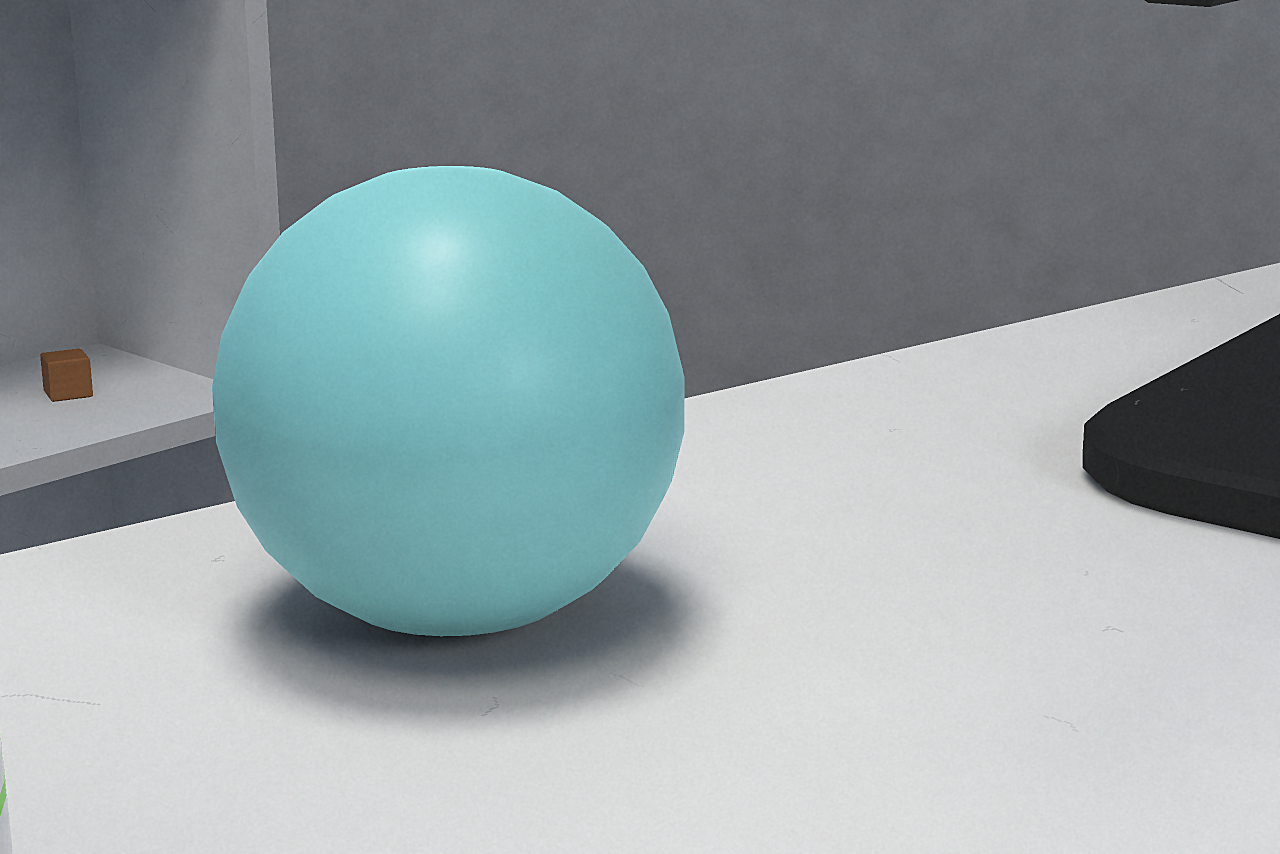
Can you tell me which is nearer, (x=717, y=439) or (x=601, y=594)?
(x=601, y=594)

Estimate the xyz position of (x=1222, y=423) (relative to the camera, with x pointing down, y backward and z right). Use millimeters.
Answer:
(-1, -386, 106)

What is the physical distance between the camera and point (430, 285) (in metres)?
0.284

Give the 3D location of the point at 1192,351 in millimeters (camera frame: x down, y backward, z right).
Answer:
(-17, -469, 122)

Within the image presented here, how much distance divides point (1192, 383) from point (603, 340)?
16.4 cm

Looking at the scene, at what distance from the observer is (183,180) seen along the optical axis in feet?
3.509

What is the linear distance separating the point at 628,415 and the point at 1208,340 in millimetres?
226

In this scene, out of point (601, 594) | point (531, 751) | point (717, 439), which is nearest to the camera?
point (531, 751)

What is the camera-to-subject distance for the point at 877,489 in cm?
38.2

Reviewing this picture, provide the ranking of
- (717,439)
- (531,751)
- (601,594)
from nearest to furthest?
1. (531,751)
2. (601,594)
3. (717,439)

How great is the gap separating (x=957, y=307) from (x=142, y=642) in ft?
8.318

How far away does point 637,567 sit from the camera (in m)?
0.346

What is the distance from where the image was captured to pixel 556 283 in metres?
0.290

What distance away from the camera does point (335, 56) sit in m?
2.670

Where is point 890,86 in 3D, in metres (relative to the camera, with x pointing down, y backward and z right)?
(-0.436, -2.705, 0.321)

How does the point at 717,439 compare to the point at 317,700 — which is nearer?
the point at 317,700

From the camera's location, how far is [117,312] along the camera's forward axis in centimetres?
114.0

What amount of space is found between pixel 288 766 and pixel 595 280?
0.078m

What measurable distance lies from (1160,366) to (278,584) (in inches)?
8.30

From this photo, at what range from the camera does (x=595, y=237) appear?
0.301 metres

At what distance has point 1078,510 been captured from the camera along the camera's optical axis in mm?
371

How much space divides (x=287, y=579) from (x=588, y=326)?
0.269 ft
